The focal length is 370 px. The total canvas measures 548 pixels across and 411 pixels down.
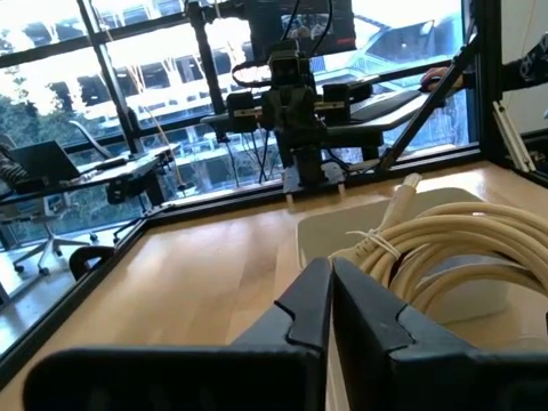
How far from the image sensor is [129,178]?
6.610 feet

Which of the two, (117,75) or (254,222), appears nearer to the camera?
(254,222)

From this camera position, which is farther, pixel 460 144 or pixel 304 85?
pixel 460 144

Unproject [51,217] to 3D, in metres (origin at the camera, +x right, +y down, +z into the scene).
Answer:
(-1.922, 0.105, 3.289)

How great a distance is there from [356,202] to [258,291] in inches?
11.66

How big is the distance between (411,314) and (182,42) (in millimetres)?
3689

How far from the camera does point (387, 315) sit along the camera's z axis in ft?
0.224

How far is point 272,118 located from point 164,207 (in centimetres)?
40.8

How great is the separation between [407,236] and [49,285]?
329.1cm

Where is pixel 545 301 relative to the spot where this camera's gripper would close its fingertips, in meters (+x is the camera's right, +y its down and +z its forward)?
(0.243, 0.072, 0.226)

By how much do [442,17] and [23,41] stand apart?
375.6cm

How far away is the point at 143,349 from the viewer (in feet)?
0.120

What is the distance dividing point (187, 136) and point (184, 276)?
10.388ft

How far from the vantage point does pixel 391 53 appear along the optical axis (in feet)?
11.237

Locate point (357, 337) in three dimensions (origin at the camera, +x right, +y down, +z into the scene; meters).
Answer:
(0.017, 0.027, 0.073)

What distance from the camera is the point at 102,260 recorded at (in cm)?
66.1

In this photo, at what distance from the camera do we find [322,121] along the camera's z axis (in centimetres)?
58.5

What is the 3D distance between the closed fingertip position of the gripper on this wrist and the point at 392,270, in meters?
0.154

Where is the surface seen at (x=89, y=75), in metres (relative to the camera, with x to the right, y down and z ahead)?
(-1.662, -1.171, 3.421)

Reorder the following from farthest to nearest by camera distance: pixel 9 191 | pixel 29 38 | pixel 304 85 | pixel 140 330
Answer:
pixel 29 38
pixel 9 191
pixel 304 85
pixel 140 330

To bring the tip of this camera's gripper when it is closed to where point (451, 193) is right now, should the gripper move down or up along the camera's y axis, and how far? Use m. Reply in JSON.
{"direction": "up", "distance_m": 0.034}

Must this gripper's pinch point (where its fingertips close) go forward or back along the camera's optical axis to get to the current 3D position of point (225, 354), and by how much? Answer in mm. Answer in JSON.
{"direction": "back", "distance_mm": 72}

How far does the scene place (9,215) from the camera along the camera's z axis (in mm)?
3322

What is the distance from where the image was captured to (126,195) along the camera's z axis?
2.698m

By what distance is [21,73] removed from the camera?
3391mm

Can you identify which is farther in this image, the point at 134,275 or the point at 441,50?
the point at 441,50

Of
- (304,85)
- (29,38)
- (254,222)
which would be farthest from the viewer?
(29,38)
